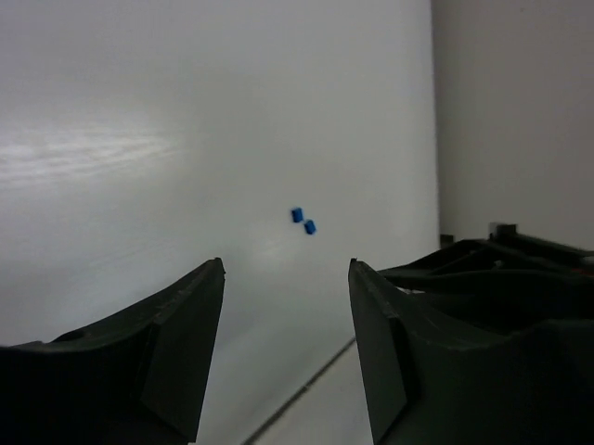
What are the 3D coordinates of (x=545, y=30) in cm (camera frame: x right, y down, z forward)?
(45.9, -36.2, 67.5)

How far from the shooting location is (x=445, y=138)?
831 millimetres

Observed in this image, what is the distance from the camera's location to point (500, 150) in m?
0.770

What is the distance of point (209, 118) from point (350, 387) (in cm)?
42.1

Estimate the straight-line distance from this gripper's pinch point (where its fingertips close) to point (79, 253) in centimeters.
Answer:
16.7

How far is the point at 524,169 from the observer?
0.753 metres

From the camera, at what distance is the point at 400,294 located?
10.3 centimetres

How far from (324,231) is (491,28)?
0.597m

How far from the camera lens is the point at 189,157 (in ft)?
0.994

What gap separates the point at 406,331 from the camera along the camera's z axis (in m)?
0.075

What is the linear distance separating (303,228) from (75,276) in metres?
0.247

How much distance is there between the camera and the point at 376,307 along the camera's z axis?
95 millimetres

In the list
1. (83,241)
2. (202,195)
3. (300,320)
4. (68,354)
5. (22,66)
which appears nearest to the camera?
(68,354)

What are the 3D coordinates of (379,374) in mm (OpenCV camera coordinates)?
(20, 40, 95)

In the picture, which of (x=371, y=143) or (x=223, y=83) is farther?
(x=371, y=143)

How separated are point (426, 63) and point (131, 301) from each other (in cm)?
69.7

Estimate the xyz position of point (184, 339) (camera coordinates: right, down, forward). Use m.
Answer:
(-0.033, 0.033, 0.102)

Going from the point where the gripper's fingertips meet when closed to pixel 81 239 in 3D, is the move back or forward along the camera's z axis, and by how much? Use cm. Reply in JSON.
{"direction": "forward", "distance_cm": 9.1}

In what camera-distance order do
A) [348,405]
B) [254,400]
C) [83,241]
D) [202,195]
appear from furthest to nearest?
[348,405]
[254,400]
[202,195]
[83,241]

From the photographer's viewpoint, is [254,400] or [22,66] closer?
[22,66]

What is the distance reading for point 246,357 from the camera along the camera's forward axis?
1.199 feet

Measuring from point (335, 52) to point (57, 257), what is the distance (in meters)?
0.392

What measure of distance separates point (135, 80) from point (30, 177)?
0.099m

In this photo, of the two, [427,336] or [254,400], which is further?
[254,400]

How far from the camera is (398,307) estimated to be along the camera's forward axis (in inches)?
3.62

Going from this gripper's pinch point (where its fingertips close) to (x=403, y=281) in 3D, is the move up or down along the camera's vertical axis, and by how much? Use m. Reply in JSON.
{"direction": "down", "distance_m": 0.021}

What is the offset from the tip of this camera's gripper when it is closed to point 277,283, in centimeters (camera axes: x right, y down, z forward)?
(-1.9, 4.7, 24.8)
